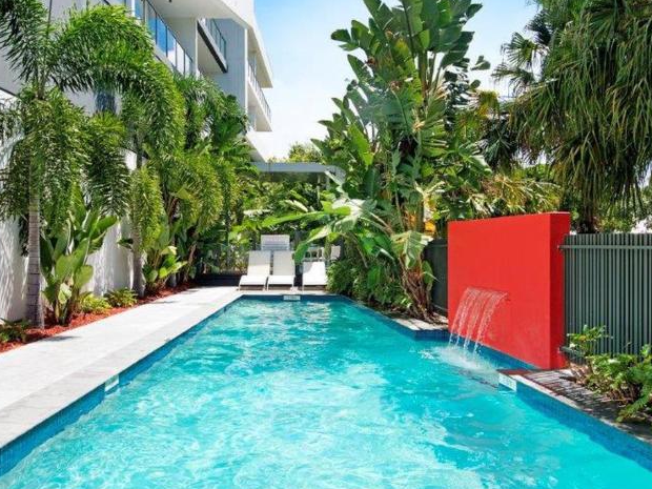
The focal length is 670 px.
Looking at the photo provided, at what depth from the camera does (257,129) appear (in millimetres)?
38854

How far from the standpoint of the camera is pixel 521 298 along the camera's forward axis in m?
8.77

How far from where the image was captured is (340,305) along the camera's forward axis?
650 inches

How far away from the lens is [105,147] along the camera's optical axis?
10089 mm

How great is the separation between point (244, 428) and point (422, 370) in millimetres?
3378

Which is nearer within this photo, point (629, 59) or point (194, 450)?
point (194, 450)

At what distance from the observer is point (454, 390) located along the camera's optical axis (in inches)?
302

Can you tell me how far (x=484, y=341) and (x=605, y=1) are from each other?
4.76 m

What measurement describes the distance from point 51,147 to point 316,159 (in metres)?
28.5

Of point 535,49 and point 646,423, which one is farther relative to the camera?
point 535,49

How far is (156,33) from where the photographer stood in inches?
701

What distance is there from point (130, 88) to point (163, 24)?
9340 mm

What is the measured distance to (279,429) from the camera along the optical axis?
241 inches

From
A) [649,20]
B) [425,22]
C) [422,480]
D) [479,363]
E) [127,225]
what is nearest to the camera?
[422,480]

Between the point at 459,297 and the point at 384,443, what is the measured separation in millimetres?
6010

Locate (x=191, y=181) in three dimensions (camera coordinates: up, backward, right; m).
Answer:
(1.52, -16.26, -3.27)

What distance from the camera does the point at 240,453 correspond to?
5.39 meters

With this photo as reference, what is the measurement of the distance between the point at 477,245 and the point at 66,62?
21.5 feet

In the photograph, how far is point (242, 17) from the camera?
85.0 ft

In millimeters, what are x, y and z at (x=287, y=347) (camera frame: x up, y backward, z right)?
(-1639, -10638, -621)

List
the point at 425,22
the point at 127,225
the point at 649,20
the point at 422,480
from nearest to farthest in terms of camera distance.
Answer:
the point at 422,480, the point at 649,20, the point at 425,22, the point at 127,225

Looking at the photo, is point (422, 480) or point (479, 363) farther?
point (479, 363)

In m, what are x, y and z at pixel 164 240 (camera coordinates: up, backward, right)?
(0.10, -17.00, -4.13)
